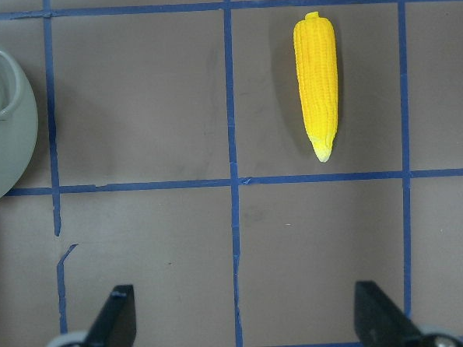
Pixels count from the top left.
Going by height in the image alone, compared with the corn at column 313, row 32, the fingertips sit lower.
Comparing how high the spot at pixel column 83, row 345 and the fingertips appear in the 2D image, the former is lower.
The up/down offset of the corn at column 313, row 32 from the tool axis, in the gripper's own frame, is 18.5 cm up.
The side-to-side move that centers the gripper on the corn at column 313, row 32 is 10.5 cm right.
